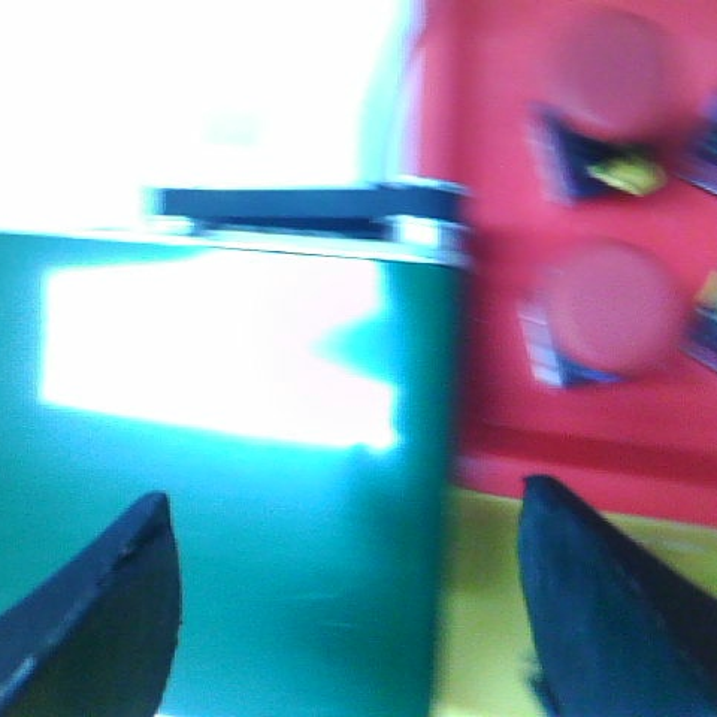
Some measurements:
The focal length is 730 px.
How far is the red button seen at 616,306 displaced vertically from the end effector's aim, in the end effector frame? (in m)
up: 0.005 meters

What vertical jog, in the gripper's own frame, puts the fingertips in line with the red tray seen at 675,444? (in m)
down: 0.063 meters

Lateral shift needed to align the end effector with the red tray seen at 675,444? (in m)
right: 0.122 meters

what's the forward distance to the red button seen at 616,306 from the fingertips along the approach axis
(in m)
about 0.105 meters

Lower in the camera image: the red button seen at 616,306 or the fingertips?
the fingertips

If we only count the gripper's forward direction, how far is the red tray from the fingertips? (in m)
about 0.150 meters

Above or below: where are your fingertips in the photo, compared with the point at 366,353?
below

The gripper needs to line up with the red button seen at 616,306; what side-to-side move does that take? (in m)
right: 0.076 meters

